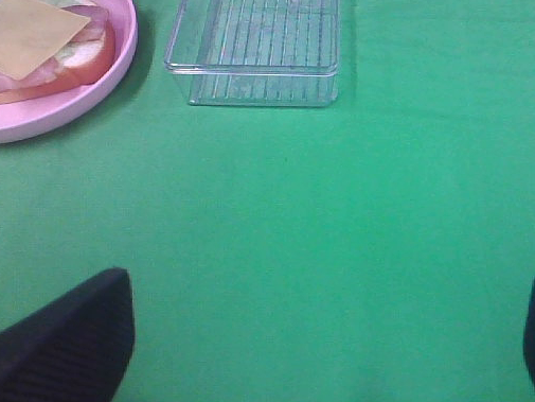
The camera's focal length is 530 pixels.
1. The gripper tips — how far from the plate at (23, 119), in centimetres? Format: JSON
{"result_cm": 38.6}
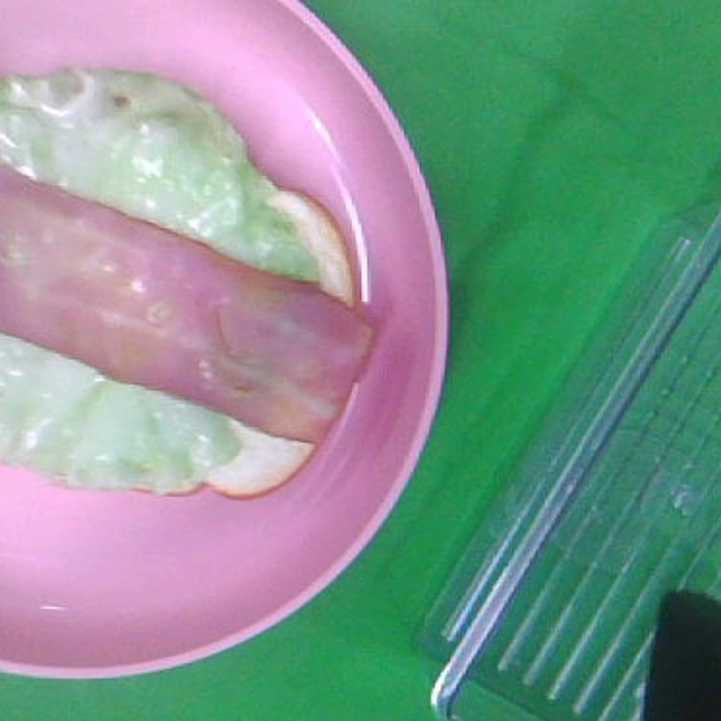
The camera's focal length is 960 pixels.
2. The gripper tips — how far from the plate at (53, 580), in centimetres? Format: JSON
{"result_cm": 18.9}
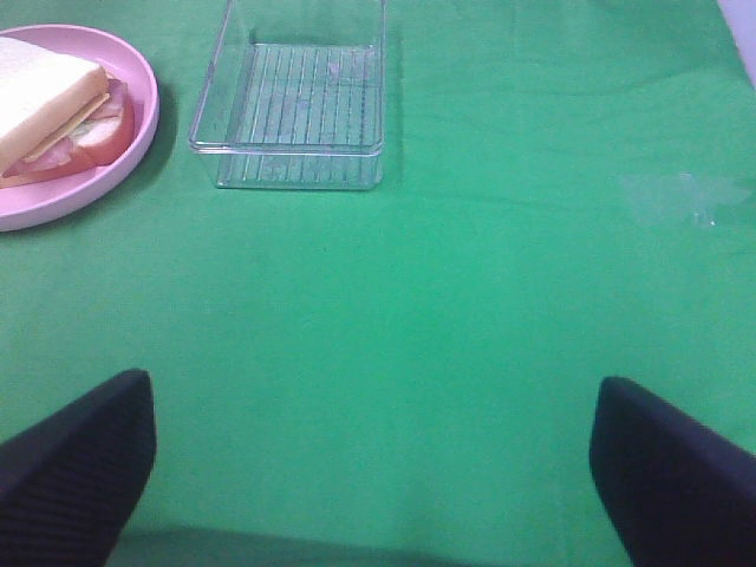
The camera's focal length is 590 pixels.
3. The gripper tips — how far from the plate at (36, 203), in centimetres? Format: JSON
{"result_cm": 38.7}
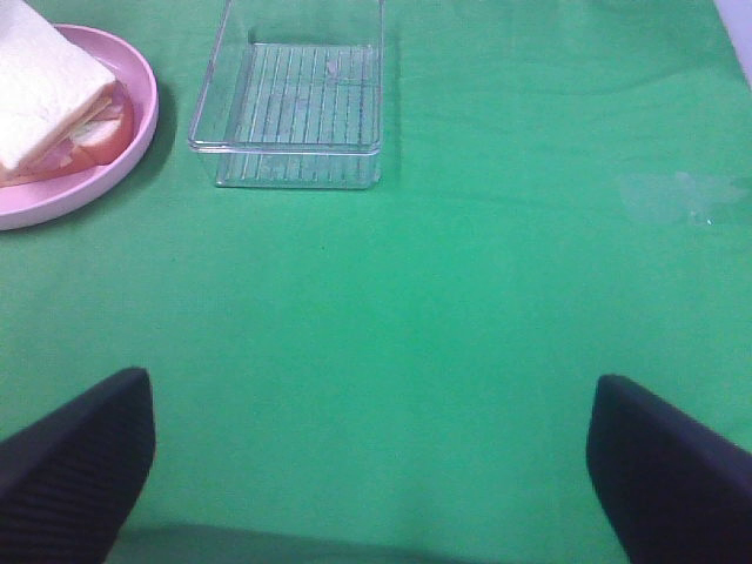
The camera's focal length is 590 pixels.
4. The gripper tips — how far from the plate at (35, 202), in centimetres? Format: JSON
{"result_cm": 38.7}
